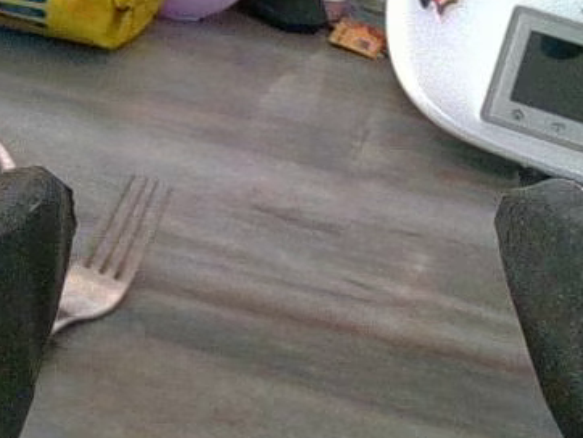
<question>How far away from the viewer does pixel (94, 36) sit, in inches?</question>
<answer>15.3 inches.</answer>
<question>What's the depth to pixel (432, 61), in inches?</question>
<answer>16.0 inches.</answer>
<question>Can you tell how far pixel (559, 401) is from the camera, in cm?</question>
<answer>8.6 centimetres.</answer>
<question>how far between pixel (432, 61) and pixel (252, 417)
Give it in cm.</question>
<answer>27.9 centimetres.</answer>
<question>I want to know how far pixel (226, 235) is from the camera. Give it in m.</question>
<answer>0.278 metres.</answer>
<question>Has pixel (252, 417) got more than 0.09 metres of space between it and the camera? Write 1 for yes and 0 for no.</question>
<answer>1</answer>
